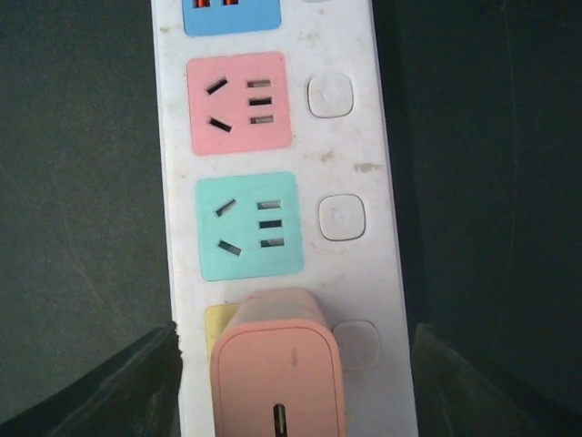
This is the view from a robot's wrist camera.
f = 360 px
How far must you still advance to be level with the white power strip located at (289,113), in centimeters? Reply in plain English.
5.2 centimeters more.
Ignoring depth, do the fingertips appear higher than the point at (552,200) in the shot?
No.
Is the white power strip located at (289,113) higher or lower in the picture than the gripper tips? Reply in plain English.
In the picture, the white power strip located at (289,113) appears higher than the gripper tips.
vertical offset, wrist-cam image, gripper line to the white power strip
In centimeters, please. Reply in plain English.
Roughly 5.1 centimeters up.
